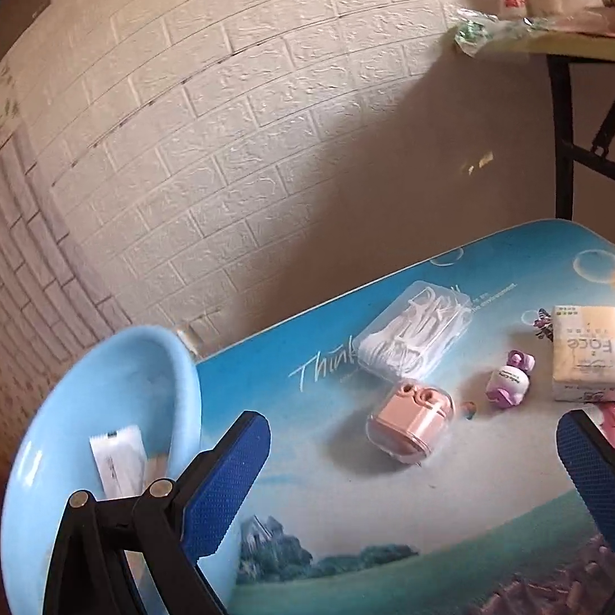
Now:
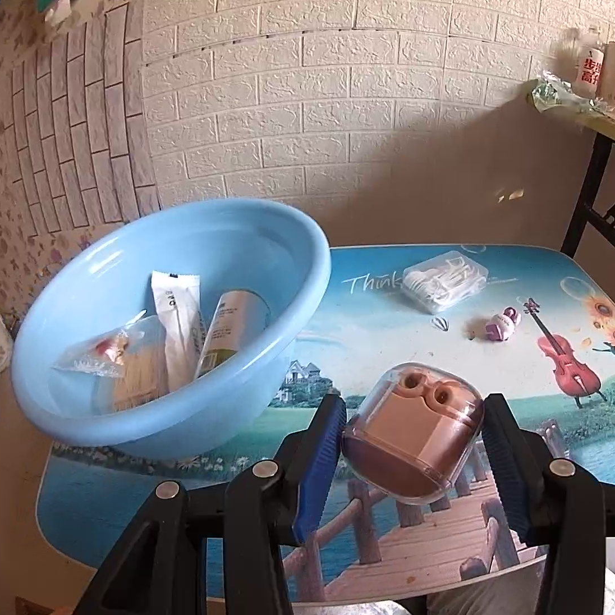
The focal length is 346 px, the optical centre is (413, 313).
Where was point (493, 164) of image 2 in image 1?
[447, 136]
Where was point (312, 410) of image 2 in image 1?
[285, 584]
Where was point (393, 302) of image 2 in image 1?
[354, 390]
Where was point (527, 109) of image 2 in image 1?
[458, 59]
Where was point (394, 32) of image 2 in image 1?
[277, 39]
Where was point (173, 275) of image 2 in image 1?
[112, 434]
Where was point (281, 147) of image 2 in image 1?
[213, 209]
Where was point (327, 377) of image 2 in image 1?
[292, 535]
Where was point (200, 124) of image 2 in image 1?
[125, 220]
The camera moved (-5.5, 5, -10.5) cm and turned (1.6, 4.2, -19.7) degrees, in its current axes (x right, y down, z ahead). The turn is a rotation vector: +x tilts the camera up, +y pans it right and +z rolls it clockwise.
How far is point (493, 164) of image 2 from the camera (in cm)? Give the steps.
Match in image 1: (447, 136)
Lens distortion: too large to triangulate
Depth by eye ~ 76.7 cm
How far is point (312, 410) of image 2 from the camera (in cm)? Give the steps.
Match in image 1: (285, 584)
Lens distortion: too large to triangulate
Depth by eye ~ 23.1 cm
